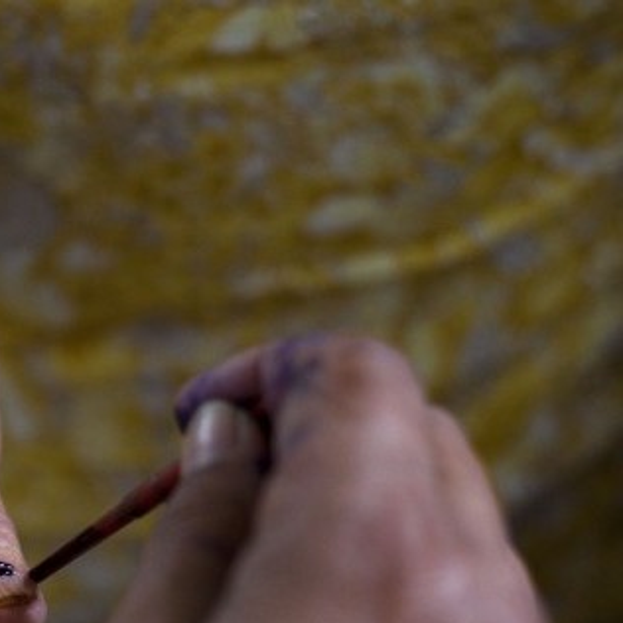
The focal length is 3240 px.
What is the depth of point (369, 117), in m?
0.740
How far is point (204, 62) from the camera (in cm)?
72.4
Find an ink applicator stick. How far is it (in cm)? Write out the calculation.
Location: (111, 521)
Edges: (30, 578), (180, 470)
Span in pixels = √((180 - 30)² + (578 - 470)²) = 185 px
Actual span ≈ 3.2 cm
Depth = focal length · actual span / span in pixels = 3240 · 3.2 / 185 = 56.0 cm
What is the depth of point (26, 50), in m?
0.727
